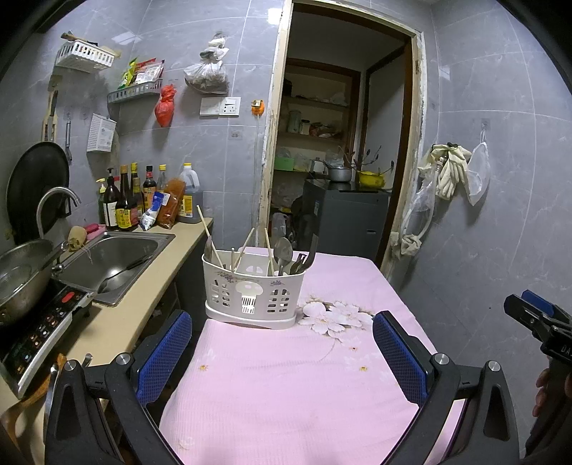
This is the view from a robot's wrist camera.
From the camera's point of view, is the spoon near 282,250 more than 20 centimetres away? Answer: yes
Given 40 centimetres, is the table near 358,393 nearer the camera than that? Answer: yes
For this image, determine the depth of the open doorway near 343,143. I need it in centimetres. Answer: around 200 centimetres
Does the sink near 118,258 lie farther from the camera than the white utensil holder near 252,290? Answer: yes
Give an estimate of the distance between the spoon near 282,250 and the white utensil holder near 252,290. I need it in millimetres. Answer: around 90 millimetres
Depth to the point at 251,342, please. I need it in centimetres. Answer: around 37 centimetres
